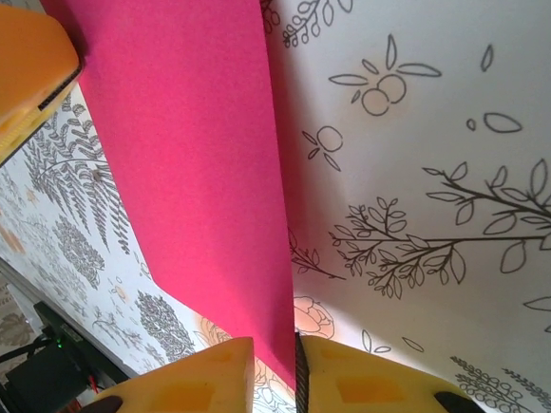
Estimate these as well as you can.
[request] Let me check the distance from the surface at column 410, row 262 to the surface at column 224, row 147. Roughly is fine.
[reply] Around 52 millimetres.
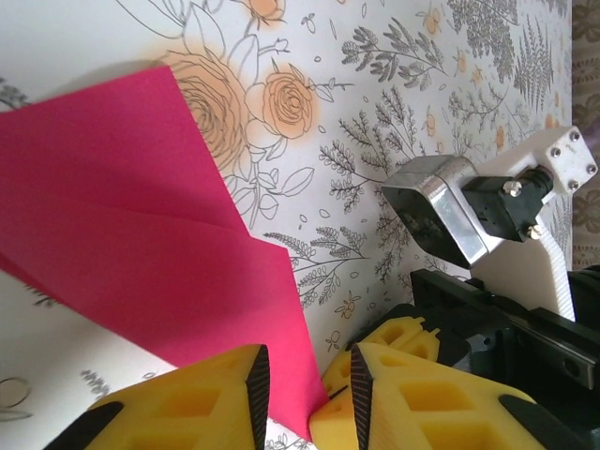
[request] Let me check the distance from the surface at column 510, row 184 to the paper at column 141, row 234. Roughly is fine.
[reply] Around 117 millimetres.
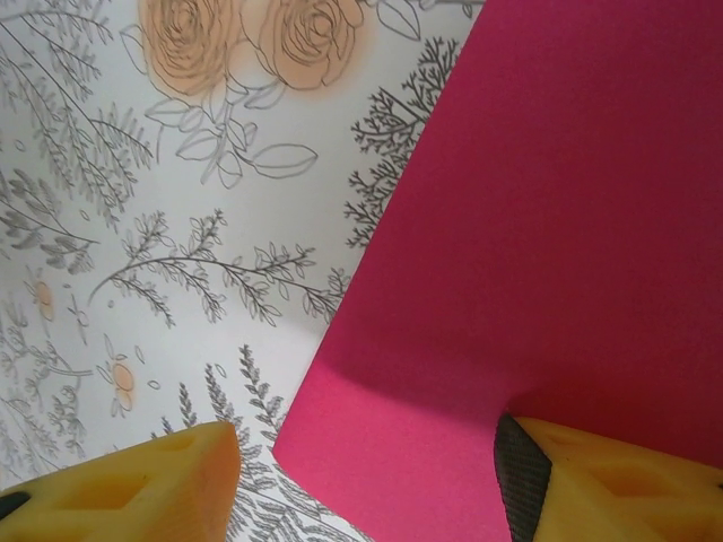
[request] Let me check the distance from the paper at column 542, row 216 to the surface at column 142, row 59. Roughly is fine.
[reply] Around 121 millimetres.
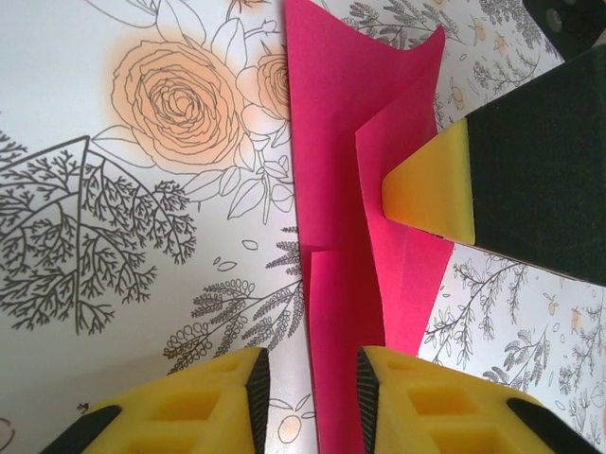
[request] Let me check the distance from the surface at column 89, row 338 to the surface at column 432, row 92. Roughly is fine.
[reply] Around 163 millimetres.
